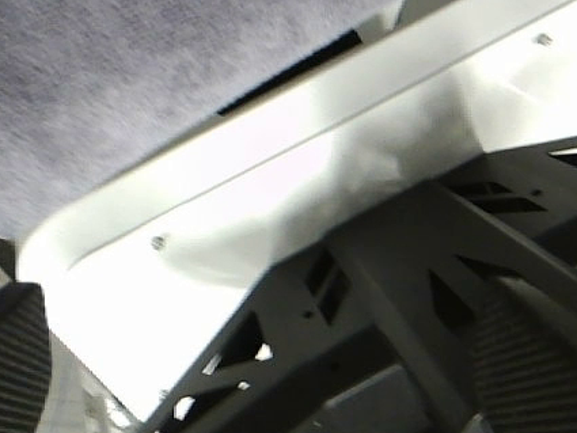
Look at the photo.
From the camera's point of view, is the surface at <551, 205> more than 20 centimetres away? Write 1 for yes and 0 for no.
1
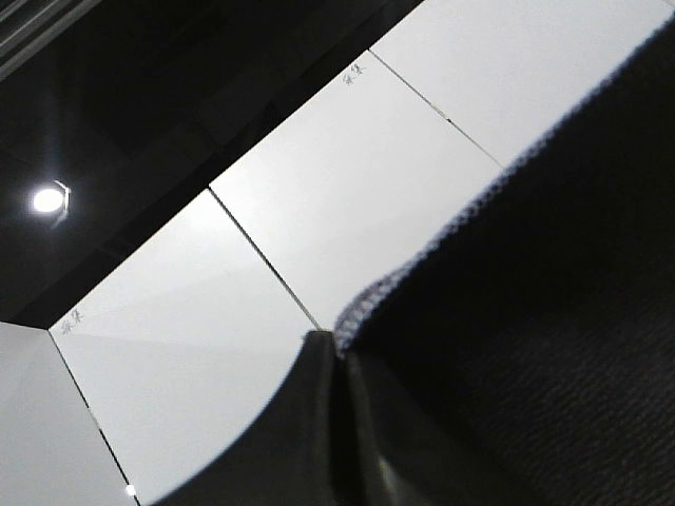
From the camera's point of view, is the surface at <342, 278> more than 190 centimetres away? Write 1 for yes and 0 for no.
0
